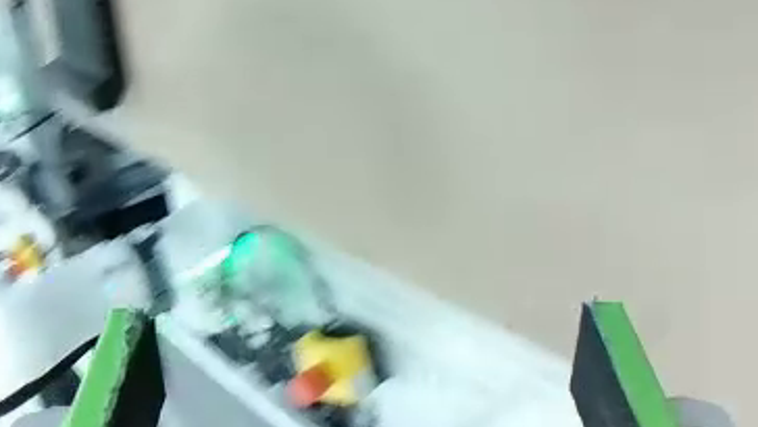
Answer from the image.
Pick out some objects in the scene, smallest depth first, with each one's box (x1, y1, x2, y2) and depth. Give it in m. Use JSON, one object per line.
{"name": "yellow plastic object", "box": [292, 331, 375, 406], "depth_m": 0.828}
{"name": "yellow plastic object", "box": [8, 235, 46, 279], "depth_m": 2.112}

